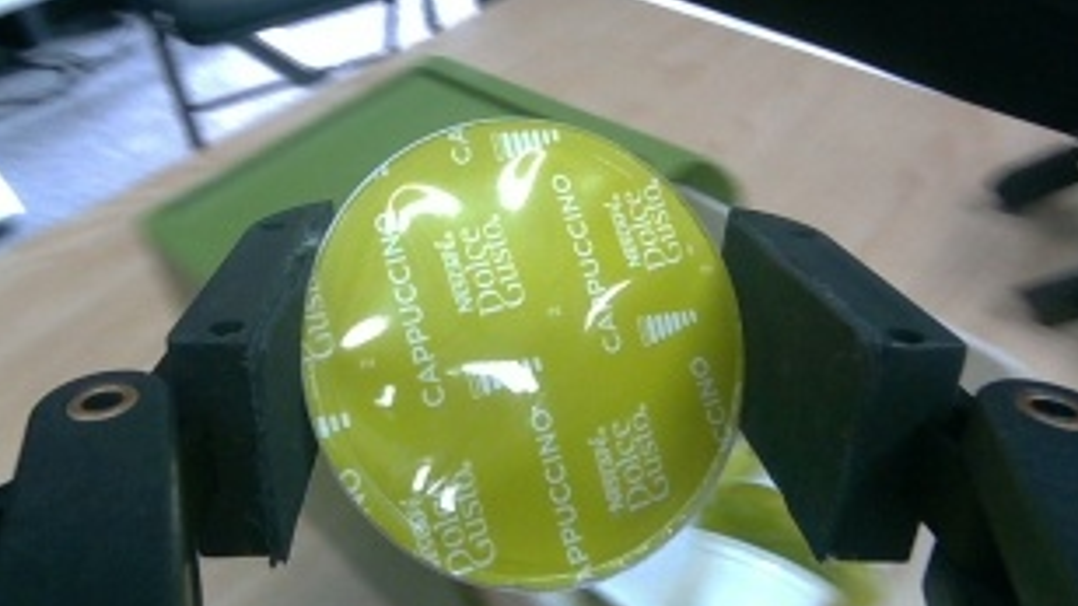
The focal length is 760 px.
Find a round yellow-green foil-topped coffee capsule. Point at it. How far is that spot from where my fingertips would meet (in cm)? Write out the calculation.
Where the fingertips would meet: at (523, 292), depth ≈ 11.4 cm
Round yellow-green foil-topped coffee capsule: at (523, 327), depth ≈ 8.7 cm
Ahead = object depth − fingertip depth = 8.7 − 11.4 = -2.7 cm
Right of the fingertips ≈ -0.2 cm
Down from the fingertips ≈ 0.2 cm
Total distance = √(ahead² + right² + down²) = √((-2.7)² + (-0.2)² + 0.2²) = 2.7 cm
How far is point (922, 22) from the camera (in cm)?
106.3
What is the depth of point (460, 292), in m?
0.09
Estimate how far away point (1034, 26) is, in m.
0.94
